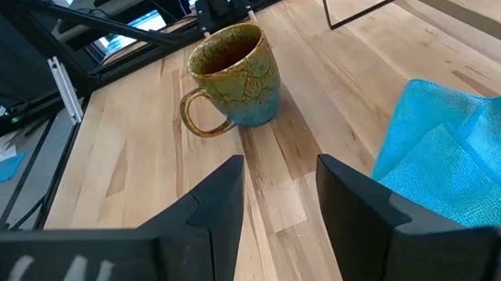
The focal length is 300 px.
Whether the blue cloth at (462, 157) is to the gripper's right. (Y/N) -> Y.
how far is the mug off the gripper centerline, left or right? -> The off-center distance of the mug from the gripper centerline is 0.041 m to the left.
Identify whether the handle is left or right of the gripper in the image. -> Relative to the gripper, the handle is on the left.
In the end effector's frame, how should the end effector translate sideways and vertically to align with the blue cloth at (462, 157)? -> The in-plane displacement from the gripper axis to the blue cloth at (462, 157) amounts to 0.165 m to the right and 0.067 m down.
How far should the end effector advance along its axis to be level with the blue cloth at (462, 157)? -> In the gripper's forward direction, the gap from the tips to the blue cloth at (462, 157) measures 0.130 m.
